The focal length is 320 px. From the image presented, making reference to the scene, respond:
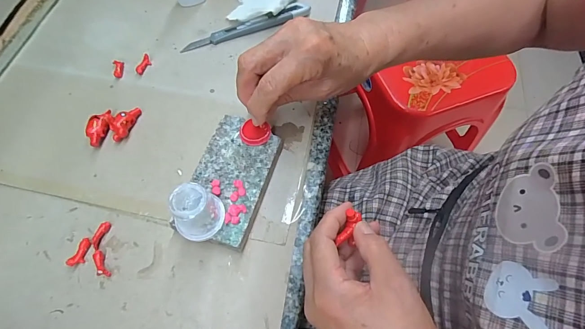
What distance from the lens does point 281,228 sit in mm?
271

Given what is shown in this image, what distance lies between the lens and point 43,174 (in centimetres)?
28.9

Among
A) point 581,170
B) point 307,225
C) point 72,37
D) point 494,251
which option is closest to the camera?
point 581,170

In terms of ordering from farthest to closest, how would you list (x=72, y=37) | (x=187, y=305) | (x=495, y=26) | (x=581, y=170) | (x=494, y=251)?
(x=72, y=37)
(x=495, y=26)
(x=187, y=305)
(x=494, y=251)
(x=581, y=170)

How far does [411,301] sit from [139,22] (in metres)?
0.406

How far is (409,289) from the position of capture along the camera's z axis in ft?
0.657

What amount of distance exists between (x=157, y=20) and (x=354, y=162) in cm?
88.2

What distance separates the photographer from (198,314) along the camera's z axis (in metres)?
0.243

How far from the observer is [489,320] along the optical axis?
0.189 m

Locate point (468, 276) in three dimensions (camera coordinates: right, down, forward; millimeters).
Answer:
(119, 75, 218)

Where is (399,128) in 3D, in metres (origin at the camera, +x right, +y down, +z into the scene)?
(0.228, -0.077, 0.687)

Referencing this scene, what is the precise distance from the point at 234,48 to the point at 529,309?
1.118 ft

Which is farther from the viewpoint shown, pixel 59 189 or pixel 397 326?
pixel 59 189

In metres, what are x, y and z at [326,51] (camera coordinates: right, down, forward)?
(0.025, -0.083, 0.236)

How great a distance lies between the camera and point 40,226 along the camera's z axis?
27.3cm

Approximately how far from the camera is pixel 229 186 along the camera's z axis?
26.9 centimetres

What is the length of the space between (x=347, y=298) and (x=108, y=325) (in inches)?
7.07

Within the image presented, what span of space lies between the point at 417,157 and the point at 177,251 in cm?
30.3

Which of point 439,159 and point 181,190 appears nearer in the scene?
point 181,190

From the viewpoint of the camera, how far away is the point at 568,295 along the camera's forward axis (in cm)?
16.2

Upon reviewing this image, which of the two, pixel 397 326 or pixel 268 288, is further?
pixel 268 288

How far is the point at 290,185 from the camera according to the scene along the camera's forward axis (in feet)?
0.955

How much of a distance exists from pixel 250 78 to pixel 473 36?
220mm
